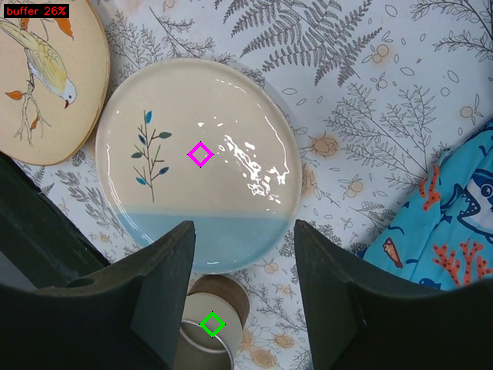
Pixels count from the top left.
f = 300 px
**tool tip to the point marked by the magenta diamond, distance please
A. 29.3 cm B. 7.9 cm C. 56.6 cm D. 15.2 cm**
D.

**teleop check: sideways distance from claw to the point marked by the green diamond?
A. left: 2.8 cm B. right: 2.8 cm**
A.

